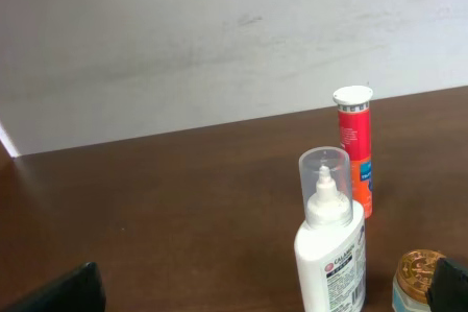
**Along the approach axis, how far is the white squeeze bottle @ (330, 252) ahead of the jaws? Answer in a sentence.**
The approach-axis offset between the TCP and the white squeeze bottle @ (330, 252) is 8.8 centimeters.

**hmm, the white squeeze bottle @ (330, 252)... left of my hand or right? Answer in a sentence.**
Horizontally, the white squeeze bottle @ (330, 252) is offset from the gripper to the right.

**Horizontal and vertical move so the jaws point at the small gold-lidded jar @ (417, 287)? Answer in a sentence.**
To line the gripper up with the small gold-lidded jar @ (417, 287), it should move 9.9 centimeters to the right and 10.5 centimeters down.

**left or right of the jaws: the white cap @ (353, 96)
Answer in a sentence.**
In this image, the white cap @ (353, 96) sits on the gripper's right.

**Does the TCP fall short of the small gold-lidded jar @ (417, 287) after 18 centimeters along its heading?**
No.

